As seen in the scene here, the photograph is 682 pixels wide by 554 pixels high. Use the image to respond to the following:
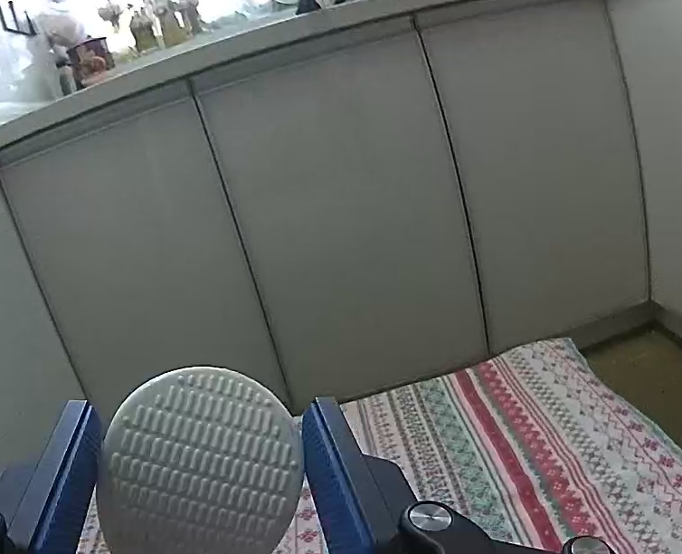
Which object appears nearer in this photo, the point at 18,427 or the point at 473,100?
the point at 18,427

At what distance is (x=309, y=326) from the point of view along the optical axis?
3.415 ft

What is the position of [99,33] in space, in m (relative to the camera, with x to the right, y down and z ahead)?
(-0.647, -0.696, 1.354)

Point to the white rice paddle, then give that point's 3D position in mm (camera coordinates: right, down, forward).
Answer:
(202,486), at (-28, 44, 109)

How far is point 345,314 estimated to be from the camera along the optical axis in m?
1.042

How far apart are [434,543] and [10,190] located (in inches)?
41.36

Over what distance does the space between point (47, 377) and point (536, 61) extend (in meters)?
1.079

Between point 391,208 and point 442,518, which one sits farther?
point 391,208

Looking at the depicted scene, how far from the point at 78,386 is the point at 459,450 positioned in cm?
81.8

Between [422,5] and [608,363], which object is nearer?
[422,5]

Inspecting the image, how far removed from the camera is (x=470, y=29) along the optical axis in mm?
915

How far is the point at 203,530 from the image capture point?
0.107m

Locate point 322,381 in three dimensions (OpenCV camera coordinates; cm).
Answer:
(-3.3, 20.3, 108.0)

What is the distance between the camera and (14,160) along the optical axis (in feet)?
2.891

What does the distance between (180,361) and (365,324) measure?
363 millimetres

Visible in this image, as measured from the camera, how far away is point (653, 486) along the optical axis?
38.7 centimetres

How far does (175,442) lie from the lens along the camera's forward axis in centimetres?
11.1

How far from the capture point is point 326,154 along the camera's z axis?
0.949 m
